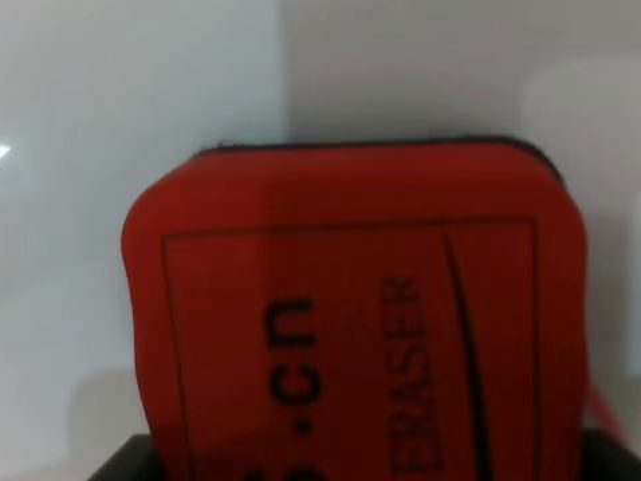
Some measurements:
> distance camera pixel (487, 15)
0.101 m
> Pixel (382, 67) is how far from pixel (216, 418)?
0.048 m
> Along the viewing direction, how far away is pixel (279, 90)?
0.106 m
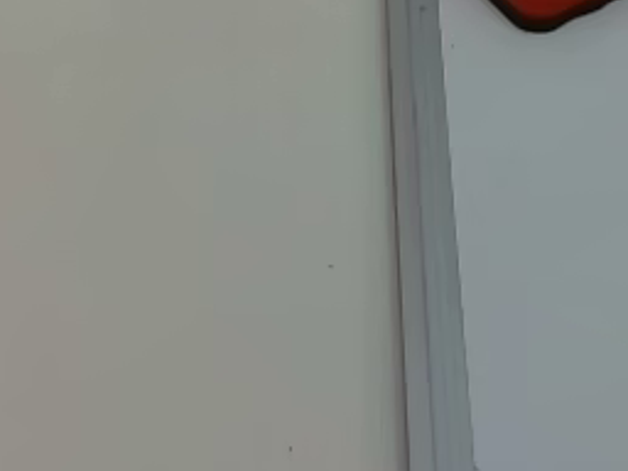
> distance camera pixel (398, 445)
0.408 m
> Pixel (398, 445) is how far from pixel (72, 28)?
0.185 m
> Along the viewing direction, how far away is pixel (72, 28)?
0.496 m
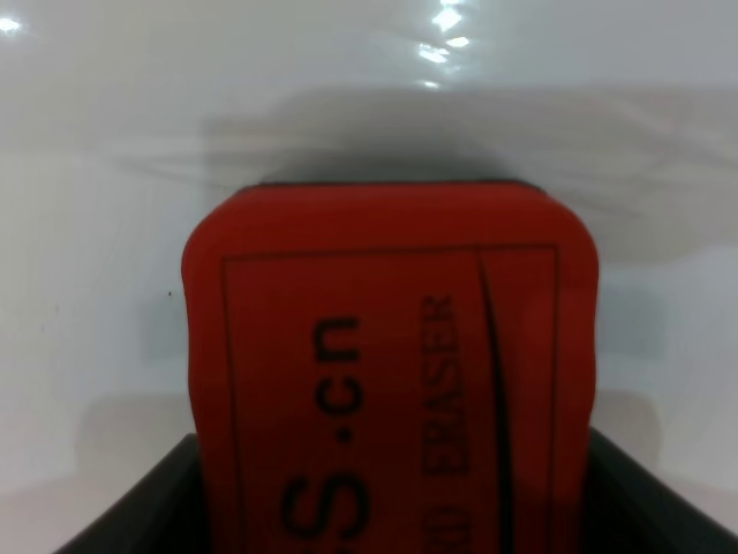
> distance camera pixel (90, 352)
0.136 m
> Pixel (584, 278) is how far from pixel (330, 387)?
0.036 m
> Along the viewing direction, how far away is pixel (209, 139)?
0.125 m
